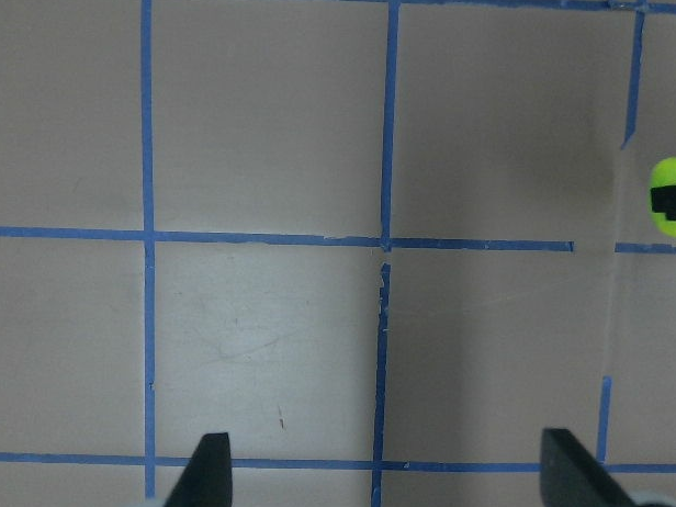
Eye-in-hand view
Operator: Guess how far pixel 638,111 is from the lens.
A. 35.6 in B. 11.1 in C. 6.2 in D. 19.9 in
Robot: D
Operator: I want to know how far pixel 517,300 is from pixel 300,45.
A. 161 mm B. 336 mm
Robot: B
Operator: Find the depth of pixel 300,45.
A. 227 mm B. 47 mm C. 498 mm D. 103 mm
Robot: C
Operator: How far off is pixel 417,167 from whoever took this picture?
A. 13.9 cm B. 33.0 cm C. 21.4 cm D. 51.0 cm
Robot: D
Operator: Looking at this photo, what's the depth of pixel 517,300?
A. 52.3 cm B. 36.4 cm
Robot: A
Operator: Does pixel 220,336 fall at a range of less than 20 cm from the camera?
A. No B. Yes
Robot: A
